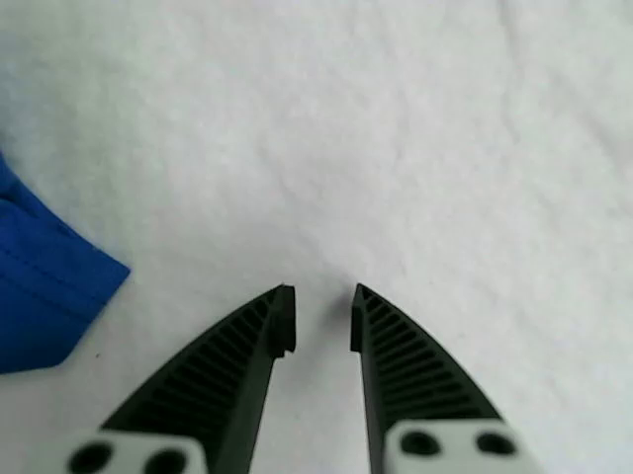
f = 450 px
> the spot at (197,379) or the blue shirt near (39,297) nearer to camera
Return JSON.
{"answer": "spot at (197,379)"}
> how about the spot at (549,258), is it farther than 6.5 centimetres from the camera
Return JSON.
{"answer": true}
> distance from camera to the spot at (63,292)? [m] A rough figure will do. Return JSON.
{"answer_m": 0.14}
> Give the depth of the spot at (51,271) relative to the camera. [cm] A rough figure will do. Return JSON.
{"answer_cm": 14}
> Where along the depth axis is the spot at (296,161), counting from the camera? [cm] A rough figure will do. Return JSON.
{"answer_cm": 14}
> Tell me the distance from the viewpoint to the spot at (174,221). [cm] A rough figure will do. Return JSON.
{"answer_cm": 14}
